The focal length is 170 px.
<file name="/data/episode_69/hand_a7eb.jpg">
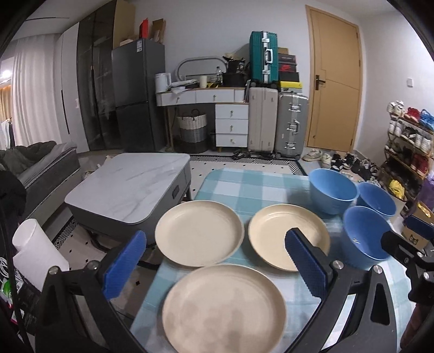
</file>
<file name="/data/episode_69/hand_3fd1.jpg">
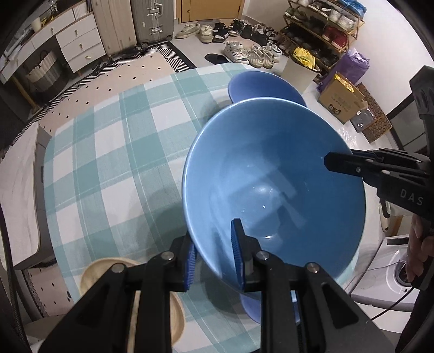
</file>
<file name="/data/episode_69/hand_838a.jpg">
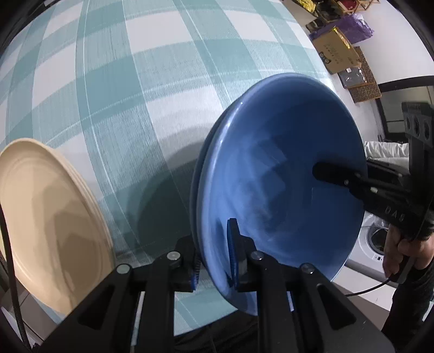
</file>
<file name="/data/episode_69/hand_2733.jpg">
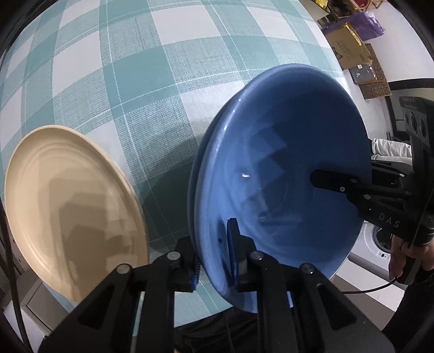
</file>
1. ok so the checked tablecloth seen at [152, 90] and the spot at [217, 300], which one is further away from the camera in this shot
I'd go with the spot at [217, 300].
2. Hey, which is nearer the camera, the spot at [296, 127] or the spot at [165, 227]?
The spot at [296, 127] is closer to the camera.
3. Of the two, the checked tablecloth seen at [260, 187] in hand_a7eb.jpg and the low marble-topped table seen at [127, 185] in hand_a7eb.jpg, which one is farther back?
The low marble-topped table, it's more distant.
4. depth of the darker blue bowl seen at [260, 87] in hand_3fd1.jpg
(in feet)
Roughly 1.1 feet.
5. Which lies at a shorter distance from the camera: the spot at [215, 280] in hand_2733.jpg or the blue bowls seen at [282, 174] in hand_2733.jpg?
The spot at [215, 280] in hand_2733.jpg is closest.
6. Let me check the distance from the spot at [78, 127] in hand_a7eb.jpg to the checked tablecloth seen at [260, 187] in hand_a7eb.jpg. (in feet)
Estimated: 9.2 feet.
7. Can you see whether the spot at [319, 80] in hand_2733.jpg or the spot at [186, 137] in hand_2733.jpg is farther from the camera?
I think the spot at [186, 137] in hand_2733.jpg.
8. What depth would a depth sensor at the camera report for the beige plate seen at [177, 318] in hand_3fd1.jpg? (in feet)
Roughly 0.7 feet from the viewpoint.
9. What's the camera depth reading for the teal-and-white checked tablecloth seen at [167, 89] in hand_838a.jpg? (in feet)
Close to 0.5 feet.
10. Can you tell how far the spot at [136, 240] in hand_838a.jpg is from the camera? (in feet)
About 0.5 feet.
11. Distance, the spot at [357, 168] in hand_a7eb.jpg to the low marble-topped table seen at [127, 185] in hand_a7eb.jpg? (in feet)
I'd say 7.3 feet.
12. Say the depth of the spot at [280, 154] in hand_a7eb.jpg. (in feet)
Looks like 5.7 feet.
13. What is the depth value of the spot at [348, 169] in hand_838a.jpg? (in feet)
Approximately 0.4 feet.
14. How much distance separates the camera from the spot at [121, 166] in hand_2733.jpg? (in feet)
0.5 feet.
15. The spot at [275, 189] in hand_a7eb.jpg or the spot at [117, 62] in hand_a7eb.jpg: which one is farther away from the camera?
Looks like the spot at [117, 62] in hand_a7eb.jpg.
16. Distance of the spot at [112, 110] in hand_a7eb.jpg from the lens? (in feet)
Depth: 5.7 feet.
